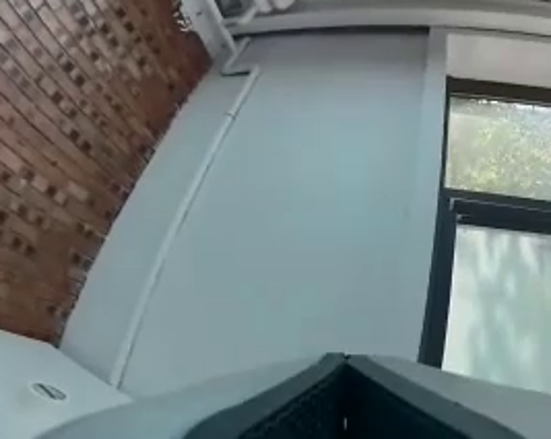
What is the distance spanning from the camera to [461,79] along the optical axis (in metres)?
1.483

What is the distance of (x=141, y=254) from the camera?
1.290 metres

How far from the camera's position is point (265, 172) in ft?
4.178

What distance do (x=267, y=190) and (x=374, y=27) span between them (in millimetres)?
1208

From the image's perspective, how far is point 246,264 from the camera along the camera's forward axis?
1098mm

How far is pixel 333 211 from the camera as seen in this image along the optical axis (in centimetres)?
107.8

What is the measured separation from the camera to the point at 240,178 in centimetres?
130.2

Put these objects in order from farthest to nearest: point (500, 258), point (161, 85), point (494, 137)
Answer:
point (161, 85) → point (494, 137) → point (500, 258)

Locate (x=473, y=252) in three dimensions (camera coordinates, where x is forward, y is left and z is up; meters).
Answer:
(1.112, -0.806, -0.146)

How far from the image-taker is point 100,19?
1142mm

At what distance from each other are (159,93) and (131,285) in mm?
960

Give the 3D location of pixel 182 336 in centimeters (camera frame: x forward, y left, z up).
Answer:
(105.3, 32.7, -40.3)

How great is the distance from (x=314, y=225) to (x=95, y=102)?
107.0 centimetres

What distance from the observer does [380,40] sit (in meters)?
1.482

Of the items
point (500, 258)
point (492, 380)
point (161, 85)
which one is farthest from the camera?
point (161, 85)

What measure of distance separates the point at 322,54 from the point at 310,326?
4.574ft

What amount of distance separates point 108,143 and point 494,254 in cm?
174.2

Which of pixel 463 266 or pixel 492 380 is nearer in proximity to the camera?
pixel 492 380

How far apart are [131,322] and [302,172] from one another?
86.7cm

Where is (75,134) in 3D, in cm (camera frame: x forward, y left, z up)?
(119.6, 83.6, 33.4)

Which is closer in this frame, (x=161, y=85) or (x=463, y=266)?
(x=463, y=266)

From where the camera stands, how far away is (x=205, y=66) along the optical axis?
5.898ft
